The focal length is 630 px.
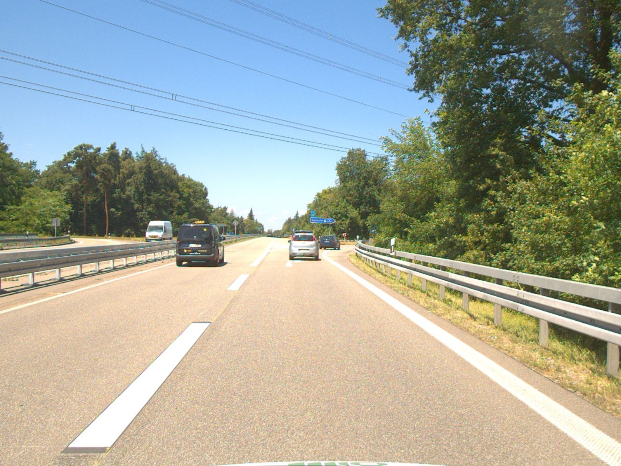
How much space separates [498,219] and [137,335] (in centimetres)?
1612

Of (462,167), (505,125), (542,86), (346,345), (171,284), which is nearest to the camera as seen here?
(346,345)

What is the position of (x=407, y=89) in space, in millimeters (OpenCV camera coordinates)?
(3899, -5504, 25176)

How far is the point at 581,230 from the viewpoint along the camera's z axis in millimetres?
10771

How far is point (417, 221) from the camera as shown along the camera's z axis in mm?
31690

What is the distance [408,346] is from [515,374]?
1.88 metres

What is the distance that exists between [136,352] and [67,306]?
5613 mm

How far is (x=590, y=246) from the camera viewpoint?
9.80 metres

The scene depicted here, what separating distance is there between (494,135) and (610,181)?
36.9 feet

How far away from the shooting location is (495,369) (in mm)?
7133

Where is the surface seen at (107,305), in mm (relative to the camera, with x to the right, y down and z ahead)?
(-4211, 1429, 12954)

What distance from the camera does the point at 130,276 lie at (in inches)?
827

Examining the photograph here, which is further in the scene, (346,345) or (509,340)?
(509,340)

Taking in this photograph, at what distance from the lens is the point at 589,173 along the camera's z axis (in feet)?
32.3

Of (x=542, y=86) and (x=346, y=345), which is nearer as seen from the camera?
(x=346, y=345)

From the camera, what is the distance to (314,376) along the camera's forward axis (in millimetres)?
6657

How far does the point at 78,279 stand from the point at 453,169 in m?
12.7

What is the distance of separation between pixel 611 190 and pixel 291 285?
10.1 m

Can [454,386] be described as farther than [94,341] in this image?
No

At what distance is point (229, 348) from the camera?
835 centimetres

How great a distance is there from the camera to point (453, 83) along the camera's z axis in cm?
1962

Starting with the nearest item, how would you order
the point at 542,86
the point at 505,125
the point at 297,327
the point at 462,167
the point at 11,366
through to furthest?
the point at 11,366, the point at 297,327, the point at 505,125, the point at 462,167, the point at 542,86

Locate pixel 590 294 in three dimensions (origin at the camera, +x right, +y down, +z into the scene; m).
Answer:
(3.48, 0.72, 7.84)
